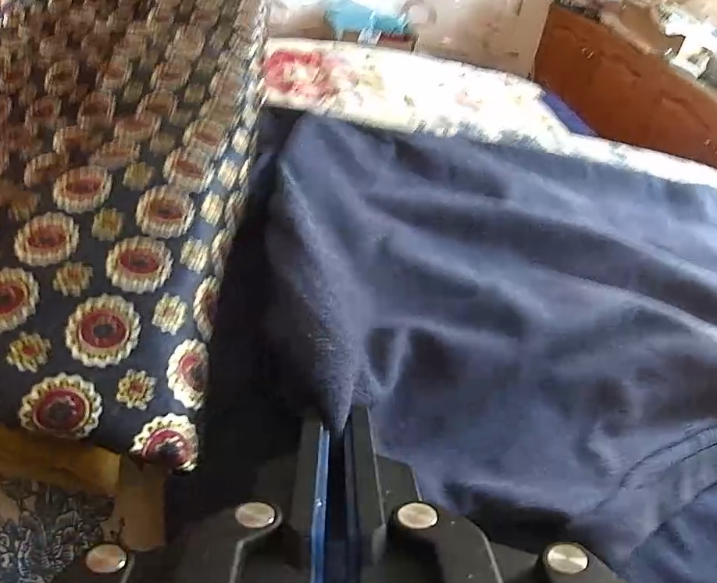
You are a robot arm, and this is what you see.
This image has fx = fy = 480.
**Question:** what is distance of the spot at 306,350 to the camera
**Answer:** 13.1 centimeters

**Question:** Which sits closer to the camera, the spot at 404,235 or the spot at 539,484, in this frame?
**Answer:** the spot at 539,484

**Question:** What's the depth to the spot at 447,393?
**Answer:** 15.1 centimeters

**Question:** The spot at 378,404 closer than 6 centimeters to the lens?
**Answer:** no

